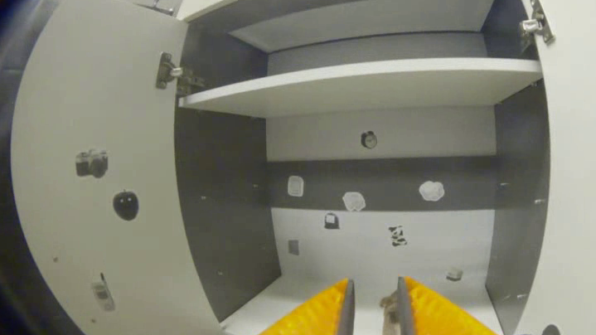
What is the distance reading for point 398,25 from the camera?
41.3 centimetres

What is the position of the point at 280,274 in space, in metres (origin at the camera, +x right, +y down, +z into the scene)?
(-0.059, 0.307, 0.637)

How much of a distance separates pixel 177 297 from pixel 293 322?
1.092 ft

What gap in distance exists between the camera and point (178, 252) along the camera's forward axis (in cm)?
35.9

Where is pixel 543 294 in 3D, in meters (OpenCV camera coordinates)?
(0.231, 0.151, 0.151)

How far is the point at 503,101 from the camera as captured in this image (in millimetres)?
332

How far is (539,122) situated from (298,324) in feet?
1.08

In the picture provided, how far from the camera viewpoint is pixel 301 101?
1.367 feet

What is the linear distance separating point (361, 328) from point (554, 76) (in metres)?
0.51

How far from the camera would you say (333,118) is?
21.92 inches

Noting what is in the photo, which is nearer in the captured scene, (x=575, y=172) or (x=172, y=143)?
(x=575, y=172)

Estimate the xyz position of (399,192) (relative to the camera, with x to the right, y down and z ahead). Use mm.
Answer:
(200, 58, 501)

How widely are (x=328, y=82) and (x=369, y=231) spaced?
1.223ft

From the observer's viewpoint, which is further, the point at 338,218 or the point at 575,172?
the point at 338,218

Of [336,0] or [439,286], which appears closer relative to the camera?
[336,0]

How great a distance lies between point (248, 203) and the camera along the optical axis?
556 mm

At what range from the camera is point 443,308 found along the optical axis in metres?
0.09

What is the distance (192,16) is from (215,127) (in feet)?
0.75

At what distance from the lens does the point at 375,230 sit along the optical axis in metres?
0.53

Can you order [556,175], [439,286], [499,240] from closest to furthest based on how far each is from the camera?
[556,175]
[499,240]
[439,286]

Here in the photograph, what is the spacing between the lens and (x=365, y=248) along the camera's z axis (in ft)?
1.76

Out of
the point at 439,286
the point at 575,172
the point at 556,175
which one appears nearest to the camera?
the point at 575,172

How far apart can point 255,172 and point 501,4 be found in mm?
582
